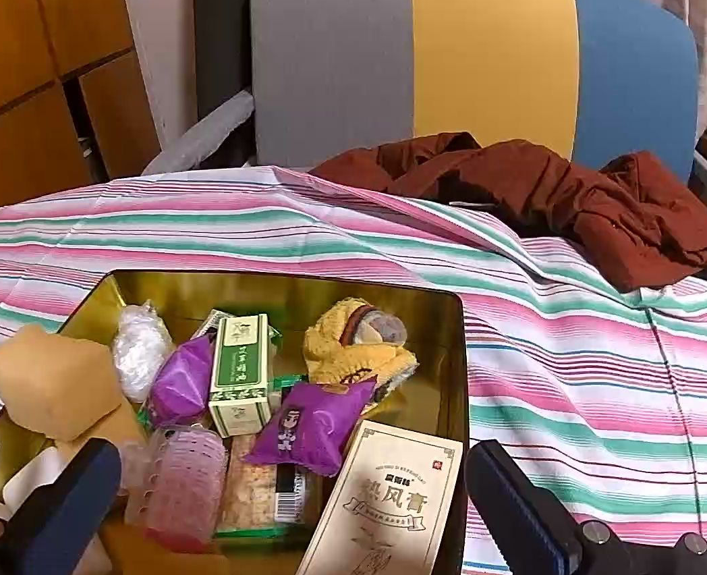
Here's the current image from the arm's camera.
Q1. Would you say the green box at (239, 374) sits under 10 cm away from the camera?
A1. No

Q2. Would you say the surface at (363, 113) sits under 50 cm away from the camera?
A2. No

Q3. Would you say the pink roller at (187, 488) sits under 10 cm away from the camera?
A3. No

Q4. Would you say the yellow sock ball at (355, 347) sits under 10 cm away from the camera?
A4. No

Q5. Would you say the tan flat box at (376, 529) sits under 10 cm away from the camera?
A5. No

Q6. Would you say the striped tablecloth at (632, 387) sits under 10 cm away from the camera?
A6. No

